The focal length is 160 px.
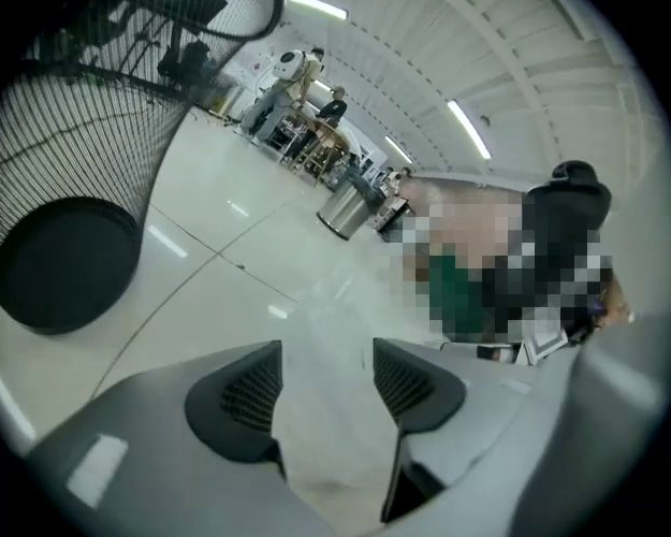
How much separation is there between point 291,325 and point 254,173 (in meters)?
0.810

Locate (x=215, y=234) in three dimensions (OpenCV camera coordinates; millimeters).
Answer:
(-211, -59, 242)

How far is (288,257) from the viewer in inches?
14.15

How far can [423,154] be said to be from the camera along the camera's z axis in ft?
12.956

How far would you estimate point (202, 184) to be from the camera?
0.313 metres

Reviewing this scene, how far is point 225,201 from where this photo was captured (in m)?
0.338

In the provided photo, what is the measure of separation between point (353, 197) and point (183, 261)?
0.747m

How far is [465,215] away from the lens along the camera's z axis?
7.912 feet

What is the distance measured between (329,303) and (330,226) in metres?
0.570

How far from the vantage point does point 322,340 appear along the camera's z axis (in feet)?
0.810

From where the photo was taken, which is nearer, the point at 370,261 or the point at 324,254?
the point at 324,254

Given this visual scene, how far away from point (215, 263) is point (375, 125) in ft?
20.424

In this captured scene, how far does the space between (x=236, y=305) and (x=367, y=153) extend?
20.080 ft

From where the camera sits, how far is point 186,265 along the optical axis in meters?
0.166

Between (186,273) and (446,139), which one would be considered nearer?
(186,273)

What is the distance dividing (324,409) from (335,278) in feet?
1.055

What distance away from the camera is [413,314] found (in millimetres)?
738

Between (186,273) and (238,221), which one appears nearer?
(186,273)

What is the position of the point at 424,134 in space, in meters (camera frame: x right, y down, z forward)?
(2.326, -3.443, 3.159)

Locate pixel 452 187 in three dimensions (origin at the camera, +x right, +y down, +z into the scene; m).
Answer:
(2.839, -1.945, 3.186)

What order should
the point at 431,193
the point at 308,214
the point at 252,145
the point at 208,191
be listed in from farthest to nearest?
the point at 431,193, the point at 252,145, the point at 308,214, the point at 208,191

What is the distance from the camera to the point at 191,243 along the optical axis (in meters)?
0.193

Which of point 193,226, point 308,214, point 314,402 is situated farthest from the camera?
point 308,214
